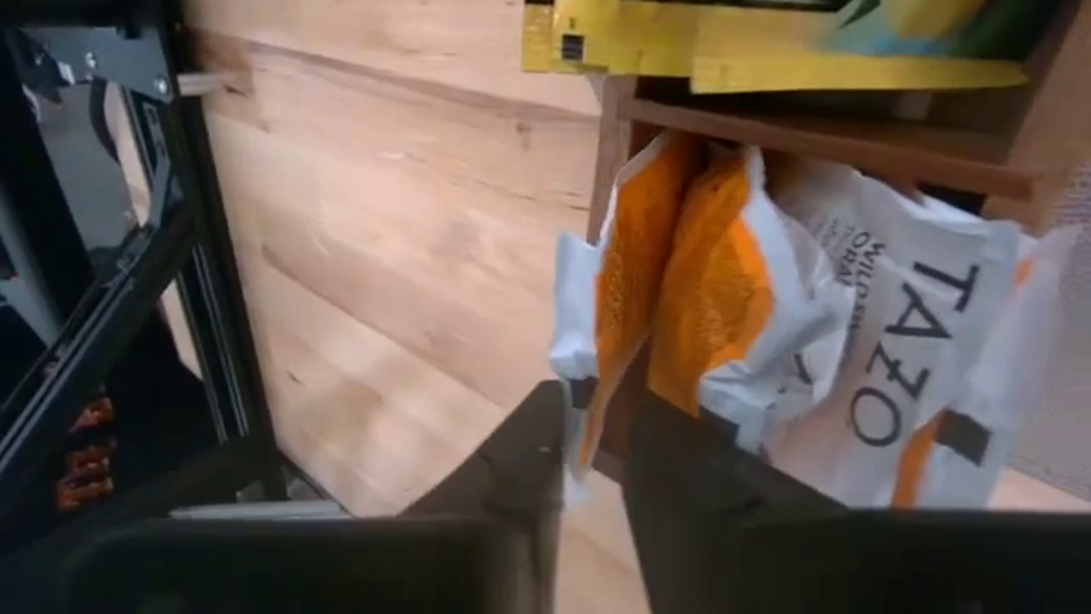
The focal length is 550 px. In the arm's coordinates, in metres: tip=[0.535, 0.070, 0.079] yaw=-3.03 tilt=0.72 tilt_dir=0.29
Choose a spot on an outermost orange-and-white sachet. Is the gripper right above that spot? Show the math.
Outermost orange-and-white sachet: pixel (600, 307)
Spot straight below the gripper: (755, 277)
Error right in the picture ≈ 0.004 m
Error up in the picture ≈ 0.025 m (measured in the arm's xy plane; from this camera angle, the point appears below the landing spot)
Picture right, in the arm's axes = (cos(yaw), sin(yaw)) = (cos(-3.03), sin(-3.03)) = (-0.994, -0.111)
Picture up, in the arm's axes = (-sin(yaw), cos(yaw)) = (0.111, -0.994)
Move = error right × picture right + error up × picture up = 0.004 × (-0.994, -0.111) + 0.025 × (0.111, -0.994) = (-0.001, -0.025) m
Goal = tip + move = (0.535, 0.070) + (-0.001, -0.025) = (0.534, 0.045) m
Distance to move = √((-0.001)² + (-0.025)²) = 0.025 m
Lined up (within 0.02 m)? 0.025 ≥ 0.02, so no
